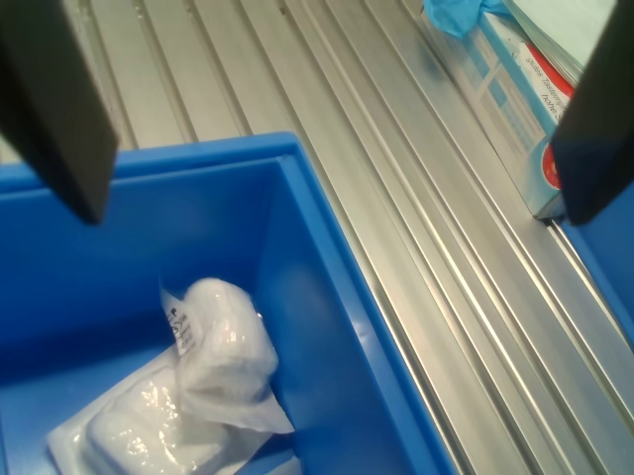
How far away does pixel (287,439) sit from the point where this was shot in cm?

30.7 centimetres

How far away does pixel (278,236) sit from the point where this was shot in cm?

27.7 centimetres

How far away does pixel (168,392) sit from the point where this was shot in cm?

28.0 centimetres

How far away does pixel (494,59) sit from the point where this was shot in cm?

47.4 centimetres

